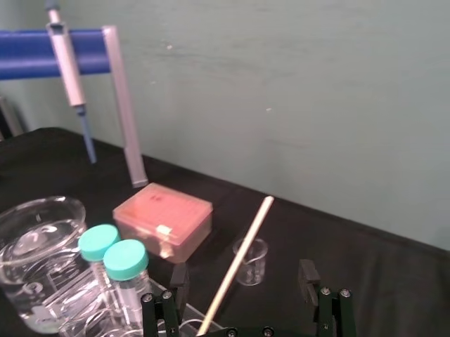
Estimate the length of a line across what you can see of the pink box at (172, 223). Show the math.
Real span: about 12.8 cm
Endpoints: (125, 201), (204, 239)
Apparent span = sqrt((204 - 125)^2 + (239 - 201)^2) = 88 px
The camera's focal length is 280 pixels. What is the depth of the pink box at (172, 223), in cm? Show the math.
Distance from the camera = focal length * real span / apparent span = 280 * 12.8 / 88 = 40.7 cm
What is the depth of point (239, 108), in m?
0.782
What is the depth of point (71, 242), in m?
0.256
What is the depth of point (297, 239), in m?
0.418
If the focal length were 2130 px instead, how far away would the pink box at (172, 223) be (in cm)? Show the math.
Distance from the camera = focal length * real span / apparent span = 2130 * 12.8 / 88 = 309.8 cm
